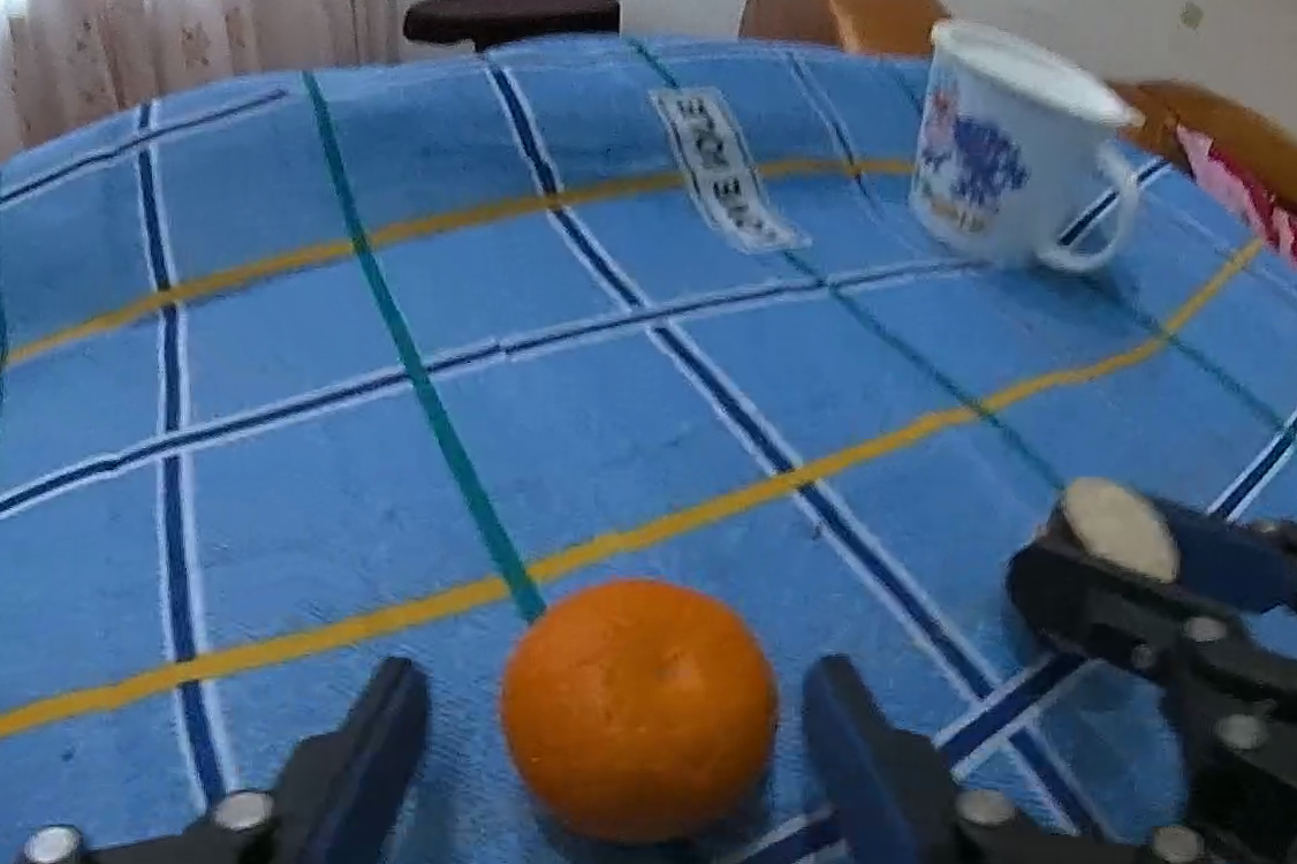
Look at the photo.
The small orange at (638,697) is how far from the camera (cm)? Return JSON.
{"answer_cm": 10.4}
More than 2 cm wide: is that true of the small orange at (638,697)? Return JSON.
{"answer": true}
